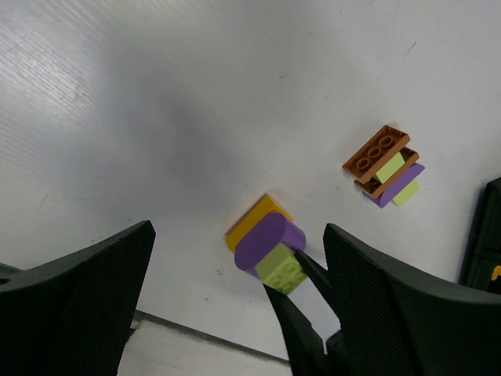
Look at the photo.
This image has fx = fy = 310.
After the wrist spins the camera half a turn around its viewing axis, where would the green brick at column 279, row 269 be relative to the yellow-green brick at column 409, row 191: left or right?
right
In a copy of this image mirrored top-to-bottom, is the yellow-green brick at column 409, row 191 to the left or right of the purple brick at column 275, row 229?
right
